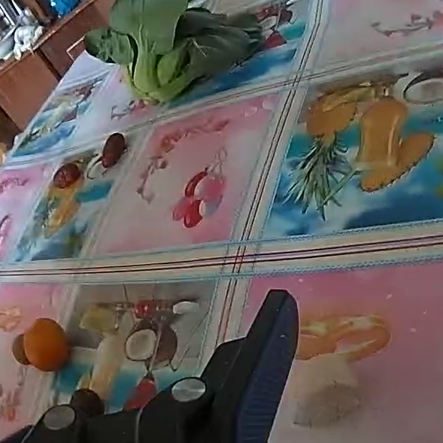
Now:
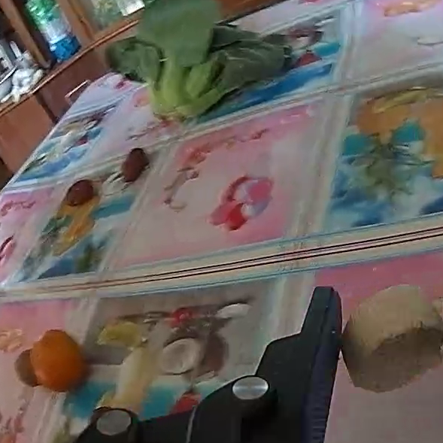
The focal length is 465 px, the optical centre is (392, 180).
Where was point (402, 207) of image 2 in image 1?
[330, 219]
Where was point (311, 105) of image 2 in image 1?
[269, 97]
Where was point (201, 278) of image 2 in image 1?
[161, 273]
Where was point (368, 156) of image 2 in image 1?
[309, 159]
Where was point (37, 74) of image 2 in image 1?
[38, 31]
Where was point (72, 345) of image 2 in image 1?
[57, 329]
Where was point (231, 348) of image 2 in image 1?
[180, 342]
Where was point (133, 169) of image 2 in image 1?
[111, 154]
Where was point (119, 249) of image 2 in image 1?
[98, 236]
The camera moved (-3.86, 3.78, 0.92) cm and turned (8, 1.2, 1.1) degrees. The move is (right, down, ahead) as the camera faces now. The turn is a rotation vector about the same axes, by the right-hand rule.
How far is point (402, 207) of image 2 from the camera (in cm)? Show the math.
Same point in image 1: (330, 219)
Lens distortion: small
Without the rotation = (330, 219) rotated by (-8, -1.2, -1.1) degrees = (320, 287)
Shift in x = 320 - 402 = -82 px
Pixels from centre = 320 - 392 = -72 px
Depth = (focal length * move right - pixels from centre * move ahead) / shift = (465 * (-3.86) - (-72) * 0.92) / (-82) = (-1794.9 - (-66.24)) / (-82) = -1728.66 / (-82) = 21.1 cm
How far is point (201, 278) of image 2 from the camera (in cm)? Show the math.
Same point in image 1: (161, 273)
Lens distortion: too large to triangulate
Estimated depth ~ 21.2 cm
